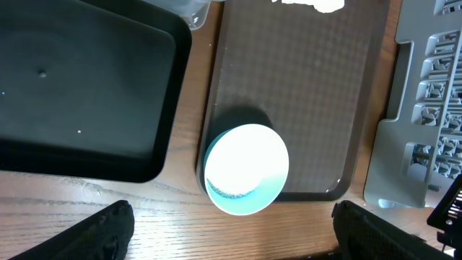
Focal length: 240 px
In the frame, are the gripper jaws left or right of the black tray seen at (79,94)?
right
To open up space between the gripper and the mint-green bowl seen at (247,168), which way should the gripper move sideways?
left
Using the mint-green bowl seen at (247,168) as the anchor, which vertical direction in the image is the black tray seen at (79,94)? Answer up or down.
up
